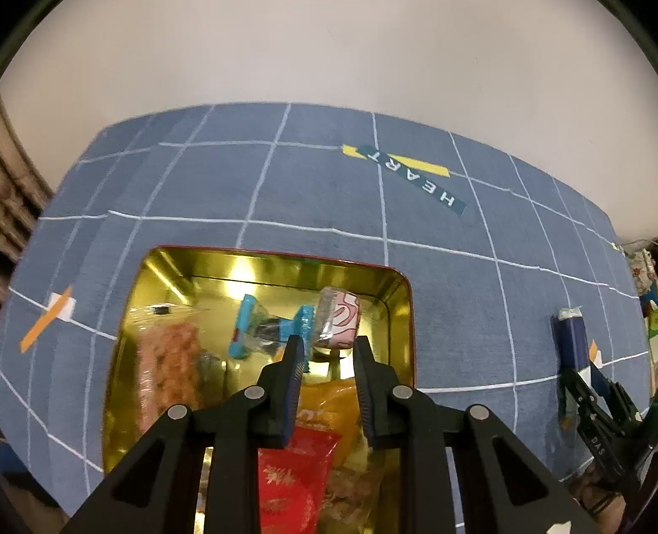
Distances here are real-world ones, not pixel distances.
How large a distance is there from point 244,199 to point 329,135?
0.142 m

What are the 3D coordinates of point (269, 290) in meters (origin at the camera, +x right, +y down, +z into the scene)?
(-0.044, 0.017, 0.186)

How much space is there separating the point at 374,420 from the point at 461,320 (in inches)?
6.29

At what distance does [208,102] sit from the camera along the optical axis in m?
0.324

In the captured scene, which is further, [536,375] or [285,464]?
[536,375]

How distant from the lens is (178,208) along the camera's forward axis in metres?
0.223

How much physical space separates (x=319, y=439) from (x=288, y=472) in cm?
2.5

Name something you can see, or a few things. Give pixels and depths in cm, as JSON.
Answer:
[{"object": "HEART label", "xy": [413, 173], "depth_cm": 27.5}, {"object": "pink-and-white wrapped snack", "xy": [339, 318], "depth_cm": 13.2}, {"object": "red packet", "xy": [288, 486], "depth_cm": 9.5}, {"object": "yellow packet", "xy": [330, 404], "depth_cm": 12.6}, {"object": "blue-ended candy", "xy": [267, 328], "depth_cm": 15.0}, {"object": "red toffee tin", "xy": [396, 286], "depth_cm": 15.7}]

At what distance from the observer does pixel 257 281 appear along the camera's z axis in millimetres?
184

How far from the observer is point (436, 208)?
0.823 feet

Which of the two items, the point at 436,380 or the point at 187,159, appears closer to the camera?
the point at 436,380

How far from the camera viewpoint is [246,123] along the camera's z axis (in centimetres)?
30.0

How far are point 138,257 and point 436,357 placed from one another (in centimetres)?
27.3

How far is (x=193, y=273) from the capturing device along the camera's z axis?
0.584ft

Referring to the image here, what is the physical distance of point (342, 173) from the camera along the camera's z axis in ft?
0.855

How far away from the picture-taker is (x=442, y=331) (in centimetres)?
18.6

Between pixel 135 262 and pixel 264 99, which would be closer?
pixel 135 262

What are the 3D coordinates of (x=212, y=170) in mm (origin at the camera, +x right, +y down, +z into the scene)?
(-128, -108, 251)
